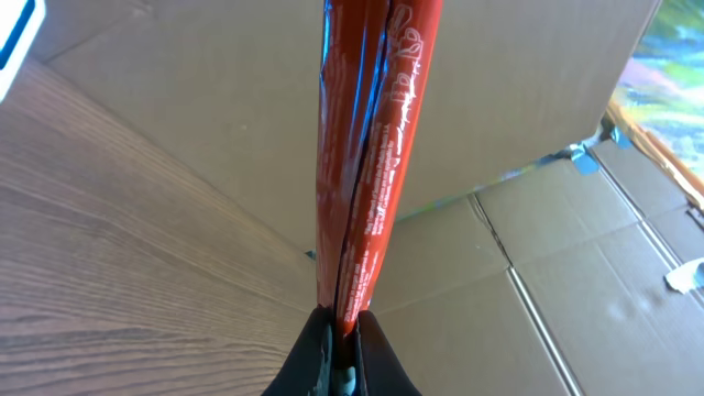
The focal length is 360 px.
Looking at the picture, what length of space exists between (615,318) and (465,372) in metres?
0.31

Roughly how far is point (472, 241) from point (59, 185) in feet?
2.49

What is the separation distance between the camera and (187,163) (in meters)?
0.49

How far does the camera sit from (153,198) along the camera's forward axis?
39.5 centimetres

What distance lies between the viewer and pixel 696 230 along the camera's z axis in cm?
71.6

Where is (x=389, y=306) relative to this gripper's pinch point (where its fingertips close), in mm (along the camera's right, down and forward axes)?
(95, 217, 724)

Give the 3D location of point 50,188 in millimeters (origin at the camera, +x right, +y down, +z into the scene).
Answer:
(-242, -7, 286)

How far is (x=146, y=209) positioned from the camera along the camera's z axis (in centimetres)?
37.7

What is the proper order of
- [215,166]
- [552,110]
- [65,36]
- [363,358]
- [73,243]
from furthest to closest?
[552,110], [215,166], [65,36], [73,243], [363,358]

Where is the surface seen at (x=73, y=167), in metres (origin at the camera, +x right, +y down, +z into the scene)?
(-0.244, -0.026, 0.313)

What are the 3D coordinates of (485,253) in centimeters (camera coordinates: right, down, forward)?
(31.1, 12.9, 81.0)

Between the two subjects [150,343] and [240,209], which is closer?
[150,343]

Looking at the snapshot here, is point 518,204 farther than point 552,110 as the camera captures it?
Yes

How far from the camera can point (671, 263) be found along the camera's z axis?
27.68 inches

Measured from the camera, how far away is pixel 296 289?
65.3 centimetres

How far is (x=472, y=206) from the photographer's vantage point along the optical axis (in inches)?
34.13

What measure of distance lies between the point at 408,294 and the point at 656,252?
510 mm

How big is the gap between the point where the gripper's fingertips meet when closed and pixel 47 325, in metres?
0.26

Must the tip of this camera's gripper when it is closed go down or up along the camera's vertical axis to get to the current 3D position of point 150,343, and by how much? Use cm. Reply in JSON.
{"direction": "down", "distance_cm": 9.6}

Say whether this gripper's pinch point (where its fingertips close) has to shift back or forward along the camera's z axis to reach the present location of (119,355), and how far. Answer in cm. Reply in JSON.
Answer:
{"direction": "forward", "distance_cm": 19.0}

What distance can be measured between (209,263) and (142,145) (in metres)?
0.16

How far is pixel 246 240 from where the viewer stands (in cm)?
55.3

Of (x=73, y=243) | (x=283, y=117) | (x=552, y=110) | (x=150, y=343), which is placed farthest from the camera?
(x=552, y=110)

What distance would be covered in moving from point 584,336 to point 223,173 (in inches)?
29.11

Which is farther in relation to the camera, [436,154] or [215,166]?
[436,154]

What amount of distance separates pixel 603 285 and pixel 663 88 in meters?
0.53

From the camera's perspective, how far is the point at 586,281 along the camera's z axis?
0.73 meters
